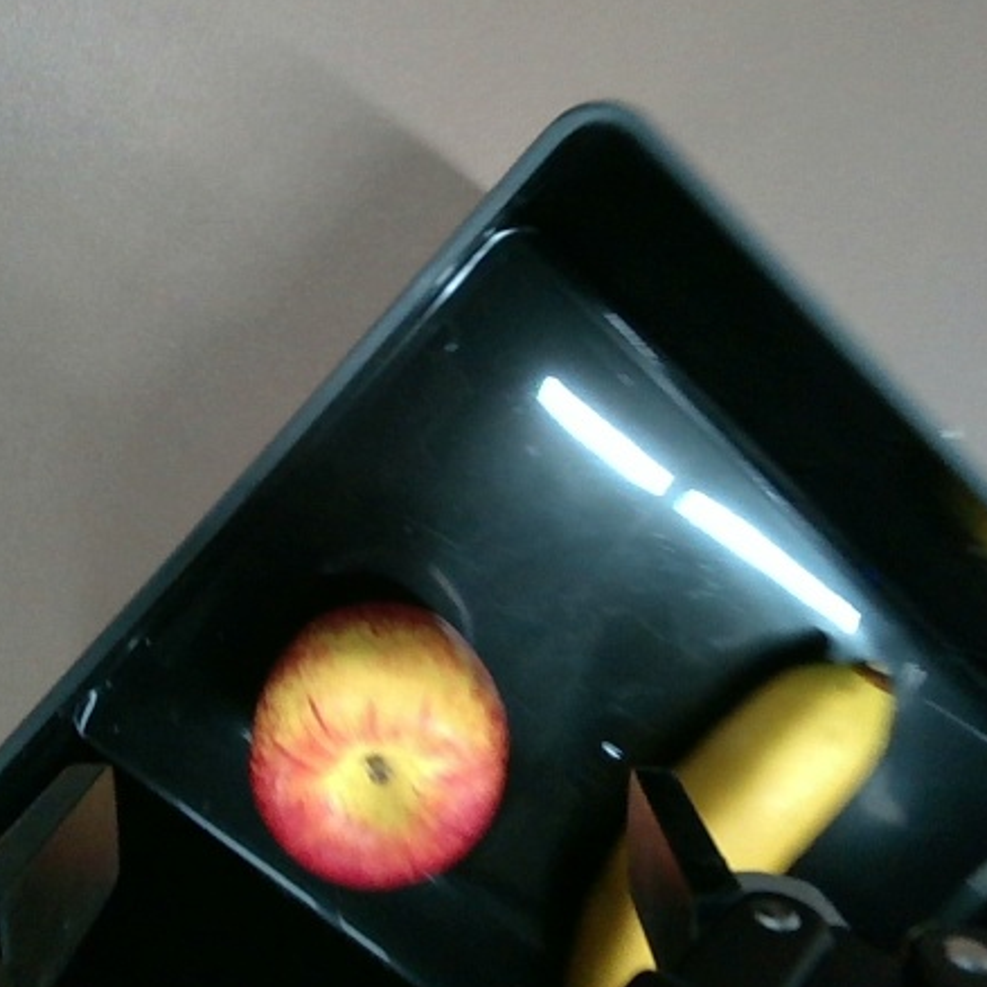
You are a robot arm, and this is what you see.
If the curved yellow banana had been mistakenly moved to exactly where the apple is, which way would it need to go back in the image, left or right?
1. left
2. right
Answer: 2
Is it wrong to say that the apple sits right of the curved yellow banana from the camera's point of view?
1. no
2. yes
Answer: 2
